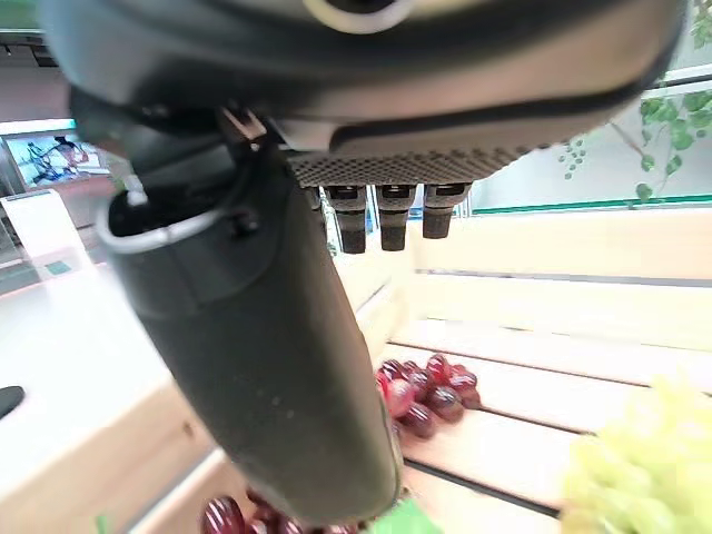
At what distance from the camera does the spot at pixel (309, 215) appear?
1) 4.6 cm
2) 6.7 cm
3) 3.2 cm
2) 6.7 cm
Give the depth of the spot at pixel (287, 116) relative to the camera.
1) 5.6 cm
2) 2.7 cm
1) 5.6 cm
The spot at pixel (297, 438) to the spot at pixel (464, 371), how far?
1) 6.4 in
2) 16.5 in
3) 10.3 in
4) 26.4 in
3) 10.3 in
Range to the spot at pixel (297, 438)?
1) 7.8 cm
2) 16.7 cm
1) 7.8 cm
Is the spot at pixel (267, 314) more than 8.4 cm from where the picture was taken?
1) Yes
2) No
2) No
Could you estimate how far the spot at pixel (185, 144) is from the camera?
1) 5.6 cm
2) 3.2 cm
1) 5.6 cm
